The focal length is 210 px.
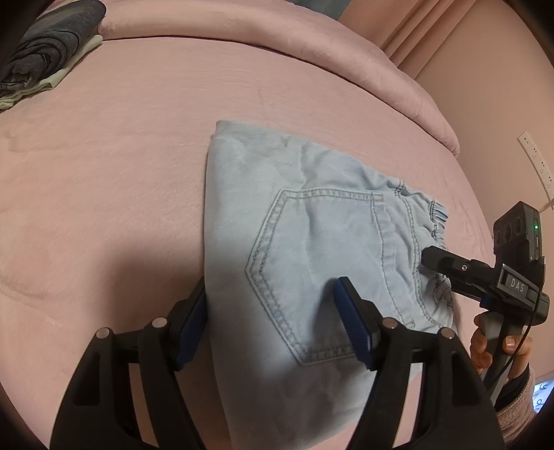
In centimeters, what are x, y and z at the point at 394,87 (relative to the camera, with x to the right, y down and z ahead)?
(30.7, -36.7, 41.2)

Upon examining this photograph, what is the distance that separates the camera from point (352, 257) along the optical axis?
0.414 ft

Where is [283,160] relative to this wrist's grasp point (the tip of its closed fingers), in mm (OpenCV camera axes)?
(3, -82, 18)

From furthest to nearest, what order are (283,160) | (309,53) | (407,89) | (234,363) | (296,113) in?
(407,89) → (309,53) → (296,113) → (283,160) → (234,363)

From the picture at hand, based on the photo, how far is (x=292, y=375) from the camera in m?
0.09

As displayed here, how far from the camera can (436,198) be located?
31.6 centimetres

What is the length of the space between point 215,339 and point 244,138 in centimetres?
14.0

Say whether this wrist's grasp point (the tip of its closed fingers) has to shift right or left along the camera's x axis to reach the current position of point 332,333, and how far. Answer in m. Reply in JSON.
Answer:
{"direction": "right", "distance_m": 0.029}

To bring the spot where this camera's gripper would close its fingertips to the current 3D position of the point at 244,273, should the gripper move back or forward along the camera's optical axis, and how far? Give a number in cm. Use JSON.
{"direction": "back", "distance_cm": 2.9}

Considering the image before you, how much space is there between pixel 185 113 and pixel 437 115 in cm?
76.3

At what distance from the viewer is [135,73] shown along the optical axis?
0.17 metres

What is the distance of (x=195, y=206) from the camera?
0.427 feet

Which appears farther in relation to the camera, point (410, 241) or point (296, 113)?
point (296, 113)

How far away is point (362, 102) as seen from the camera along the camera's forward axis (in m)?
0.36

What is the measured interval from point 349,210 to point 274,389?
0.391ft

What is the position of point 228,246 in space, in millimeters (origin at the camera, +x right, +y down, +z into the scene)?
(-26, 11, 108)

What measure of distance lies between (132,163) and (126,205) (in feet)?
0.12

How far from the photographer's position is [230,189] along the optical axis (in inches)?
4.91

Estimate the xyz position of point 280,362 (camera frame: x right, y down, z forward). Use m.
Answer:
(0.001, 0.066, 0.087)

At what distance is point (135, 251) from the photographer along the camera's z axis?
0.10 meters

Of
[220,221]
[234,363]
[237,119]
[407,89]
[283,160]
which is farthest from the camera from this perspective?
[407,89]

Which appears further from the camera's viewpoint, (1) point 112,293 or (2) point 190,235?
(2) point 190,235

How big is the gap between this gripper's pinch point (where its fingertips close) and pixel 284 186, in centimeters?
6.0

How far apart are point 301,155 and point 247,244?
0.09 meters

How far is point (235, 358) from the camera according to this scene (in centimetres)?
8.5

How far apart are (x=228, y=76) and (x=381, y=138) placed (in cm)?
26.7
